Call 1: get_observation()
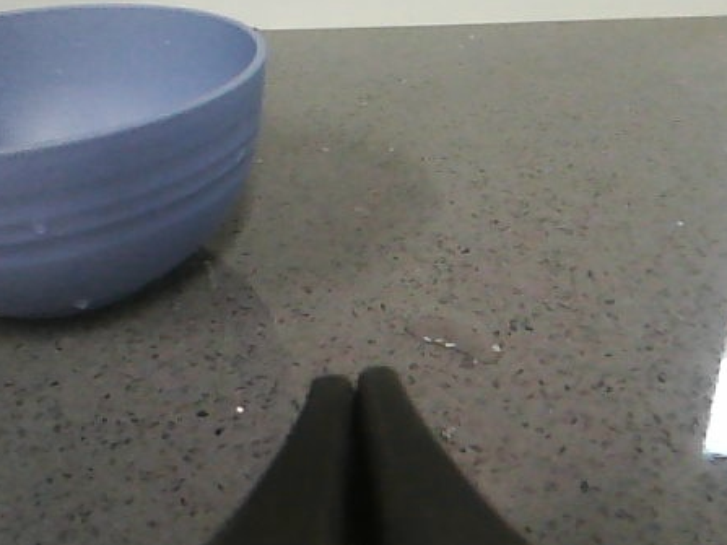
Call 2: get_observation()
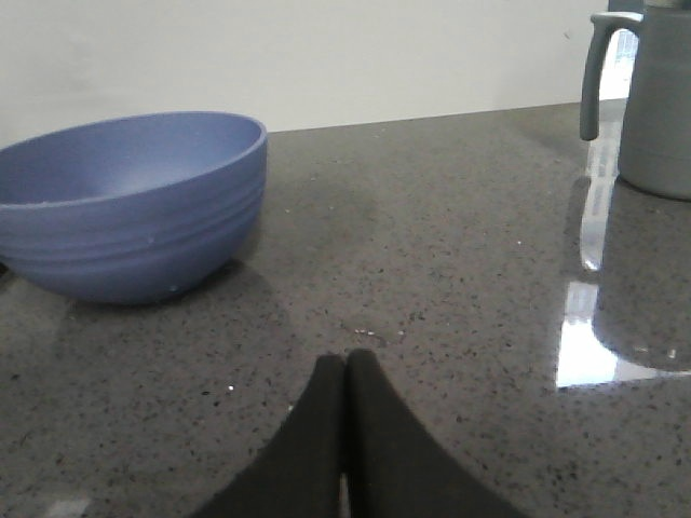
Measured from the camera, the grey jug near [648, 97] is 33 cm away.
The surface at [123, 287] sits 24 cm from the camera.
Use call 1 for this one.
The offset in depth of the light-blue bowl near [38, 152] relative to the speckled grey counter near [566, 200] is -13 cm.
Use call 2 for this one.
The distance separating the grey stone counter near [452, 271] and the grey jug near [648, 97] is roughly 18 cm.
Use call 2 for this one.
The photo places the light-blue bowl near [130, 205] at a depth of 21 cm.
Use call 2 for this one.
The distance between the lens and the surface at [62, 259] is 22 cm.
